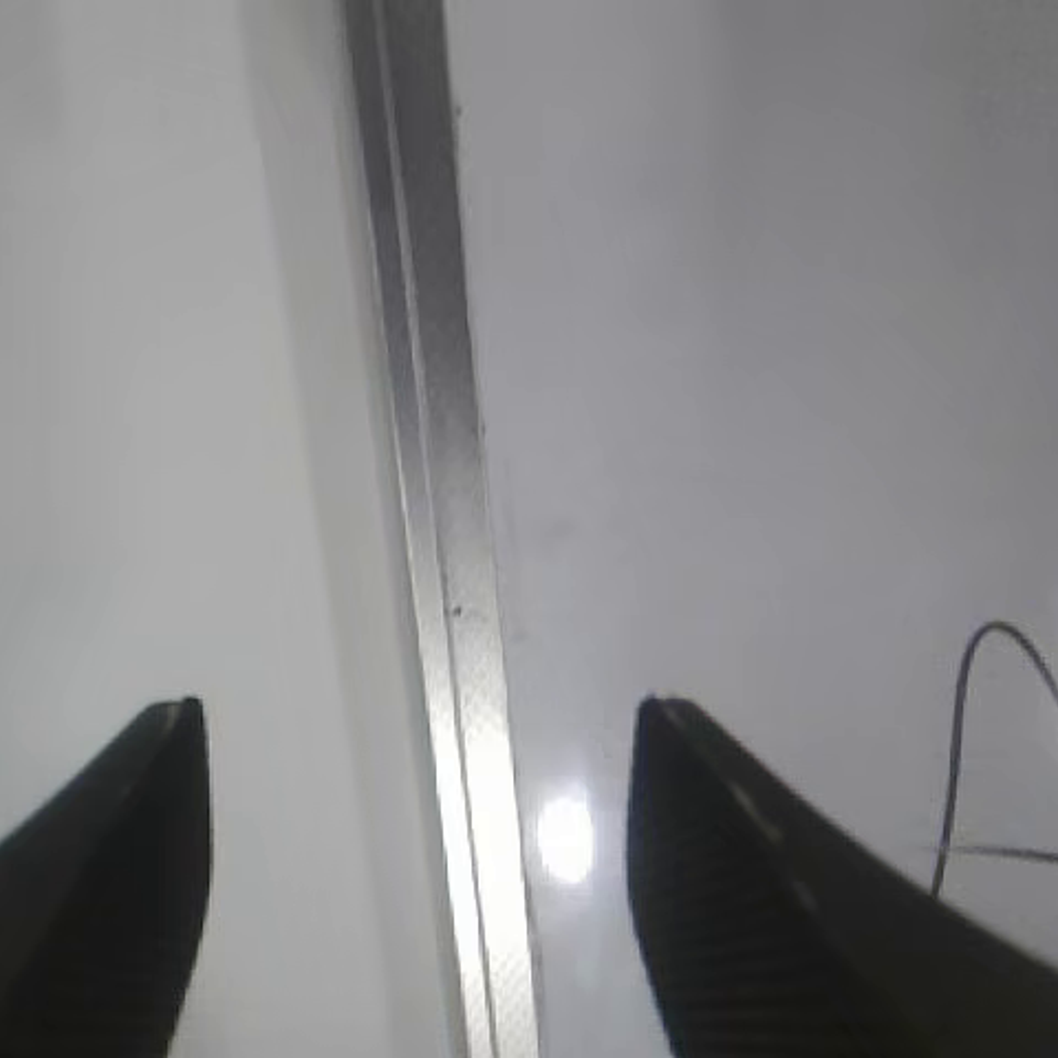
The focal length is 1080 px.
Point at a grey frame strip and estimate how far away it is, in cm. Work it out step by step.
Position in the image: (472, 677)
Endpoints: (407, 532), (488, 523)
Size in the image = √((488 - 407)² + (532 - 523)²) = 81 px
Actual size ≈ 1.7 cm
Distance from the camera = focal length · actual size / size in the image = 1080 · 1.7 / 81 = 22.7 cm
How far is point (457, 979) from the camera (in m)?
0.262
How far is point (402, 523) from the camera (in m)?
0.224
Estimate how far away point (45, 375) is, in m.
0.206
